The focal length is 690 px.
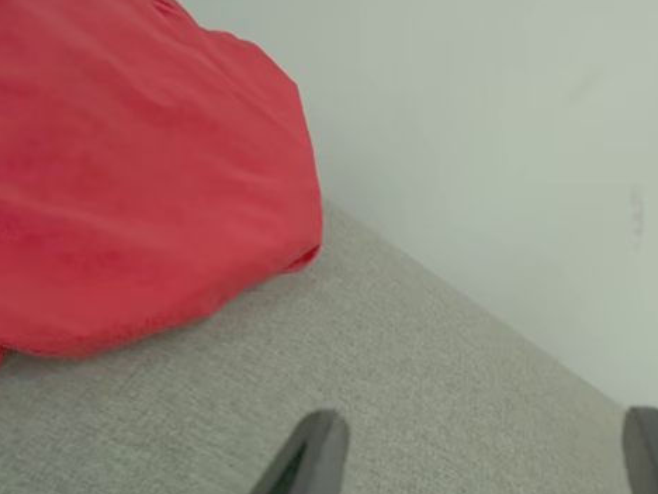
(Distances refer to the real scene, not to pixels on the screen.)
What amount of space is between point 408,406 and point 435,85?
347 millimetres

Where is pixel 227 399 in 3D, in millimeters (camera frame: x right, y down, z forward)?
(-34, 52, 241)

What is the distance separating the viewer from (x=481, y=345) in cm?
37.2

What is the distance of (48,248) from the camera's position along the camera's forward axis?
221 mm

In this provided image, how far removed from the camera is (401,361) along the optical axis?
31.0 cm

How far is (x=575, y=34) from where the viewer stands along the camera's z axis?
52.9cm

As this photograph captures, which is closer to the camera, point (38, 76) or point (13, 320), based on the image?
point (13, 320)

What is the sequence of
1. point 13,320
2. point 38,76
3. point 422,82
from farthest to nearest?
point 422,82 > point 38,76 > point 13,320

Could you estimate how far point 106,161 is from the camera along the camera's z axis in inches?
10.08

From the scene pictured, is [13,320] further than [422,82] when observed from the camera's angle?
No

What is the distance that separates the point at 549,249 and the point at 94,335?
0.46m

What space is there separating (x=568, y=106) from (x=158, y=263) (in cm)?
41.0

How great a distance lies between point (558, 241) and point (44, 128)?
444mm

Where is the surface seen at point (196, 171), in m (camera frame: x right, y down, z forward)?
(-0.049, -0.028, 0.286)

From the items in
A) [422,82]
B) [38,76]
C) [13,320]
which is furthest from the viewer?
[422,82]

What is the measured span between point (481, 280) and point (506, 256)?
0.03 m

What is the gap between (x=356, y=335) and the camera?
0.31 meters

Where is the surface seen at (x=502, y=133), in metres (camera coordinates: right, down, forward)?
(0.141, -0.093, 0.566)

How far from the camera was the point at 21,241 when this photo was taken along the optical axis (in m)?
0.22

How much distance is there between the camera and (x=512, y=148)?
1.868ft

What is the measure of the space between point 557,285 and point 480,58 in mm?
201

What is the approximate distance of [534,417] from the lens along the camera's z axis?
336 mm
